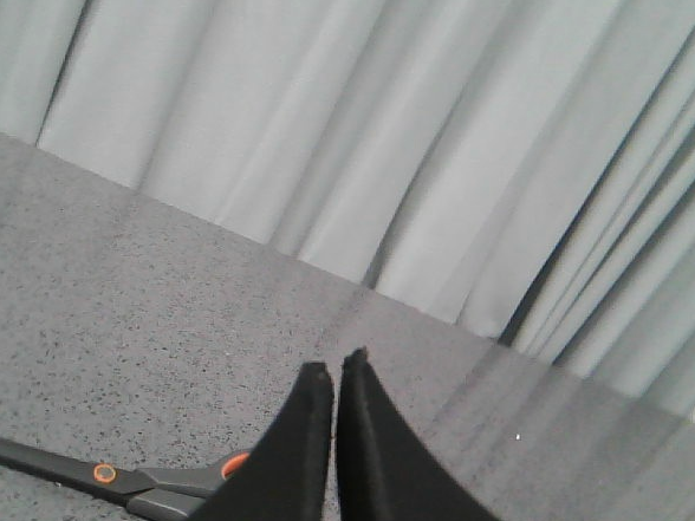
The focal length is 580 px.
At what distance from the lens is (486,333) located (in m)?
0.865

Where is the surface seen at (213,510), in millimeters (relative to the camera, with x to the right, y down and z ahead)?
(-15, 28, 68)

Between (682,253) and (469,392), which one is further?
(682,253)

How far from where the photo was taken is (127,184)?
2.013 feet

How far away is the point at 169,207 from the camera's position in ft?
2.077

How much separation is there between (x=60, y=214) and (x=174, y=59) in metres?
0.187

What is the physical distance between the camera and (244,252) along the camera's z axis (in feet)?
2.073

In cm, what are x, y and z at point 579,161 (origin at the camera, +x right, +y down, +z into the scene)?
(29.6, -12.7, 74.8)

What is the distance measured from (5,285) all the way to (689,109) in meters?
0.748

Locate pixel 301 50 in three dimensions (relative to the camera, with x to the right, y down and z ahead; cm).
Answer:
(-4.6, -21.2, 58.0)

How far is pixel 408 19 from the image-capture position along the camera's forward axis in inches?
23.90

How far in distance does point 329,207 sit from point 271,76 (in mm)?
162

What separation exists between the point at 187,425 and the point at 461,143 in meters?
0.465

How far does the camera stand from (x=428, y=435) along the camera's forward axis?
50.1cm

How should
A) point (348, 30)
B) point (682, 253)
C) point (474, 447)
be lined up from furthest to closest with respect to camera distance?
point (682, 253) → point (348, 30) → point (474, 447)

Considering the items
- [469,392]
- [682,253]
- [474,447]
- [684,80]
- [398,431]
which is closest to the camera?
[398,431]

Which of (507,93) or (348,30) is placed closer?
(348,30)

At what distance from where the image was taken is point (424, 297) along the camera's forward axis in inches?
29.81

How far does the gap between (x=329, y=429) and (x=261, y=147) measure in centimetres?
55.1

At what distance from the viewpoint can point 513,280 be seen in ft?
2.718

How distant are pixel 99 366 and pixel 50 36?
0.327m

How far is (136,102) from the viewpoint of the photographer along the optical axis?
0.572 m

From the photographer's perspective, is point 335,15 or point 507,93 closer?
point 335,15
